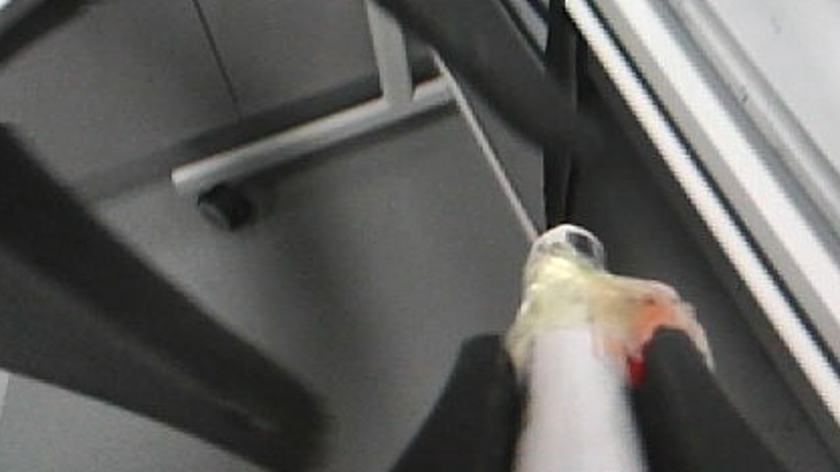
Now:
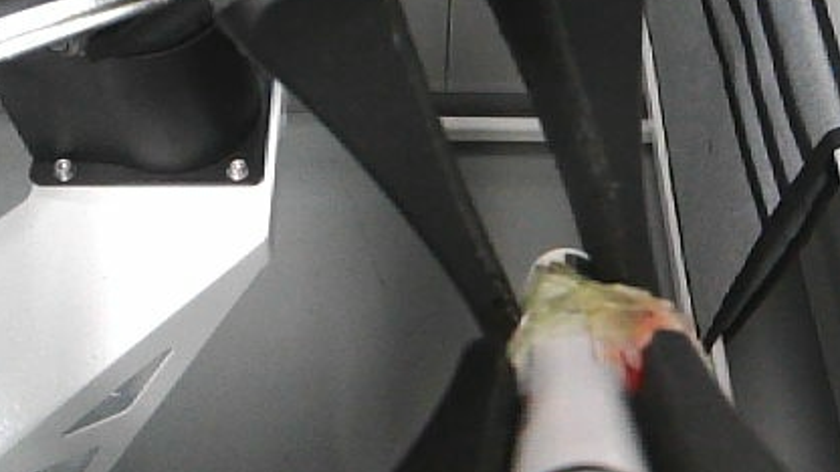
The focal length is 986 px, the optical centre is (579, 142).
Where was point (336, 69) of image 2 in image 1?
moved
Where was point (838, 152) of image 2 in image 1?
[567, 1]
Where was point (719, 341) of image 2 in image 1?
hidden
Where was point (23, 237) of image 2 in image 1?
out of view
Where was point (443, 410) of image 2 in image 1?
on the gripper
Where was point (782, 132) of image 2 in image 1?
[523, 8]
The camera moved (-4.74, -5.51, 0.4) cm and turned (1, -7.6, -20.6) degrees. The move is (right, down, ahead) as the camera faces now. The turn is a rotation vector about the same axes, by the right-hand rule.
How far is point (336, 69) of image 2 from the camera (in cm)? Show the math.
Same point in image 1: it moved, so can't triangulate
Estimated depth ≈ 13.3 cm
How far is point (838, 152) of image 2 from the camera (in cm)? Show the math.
Same point in image 1: (567, 1)
Lens distortion: small
With the camera's turn undone = (567, 1) rotated by (-1, 7.6, 20.6) degrees = (743, 45)
Parallax in y = 45 - 152 = -107 px
Pixels from centre = 45 - 142 = -97 px
Depth = (focal length × move down - pixels from centre × move ahead) / parallax = (986 × (-5.51) - (-97) × 0.4) / (-107) = (-5432.86 - (-38.8)) / (-107) = -5394.06 / (-107) = 50.4 cm
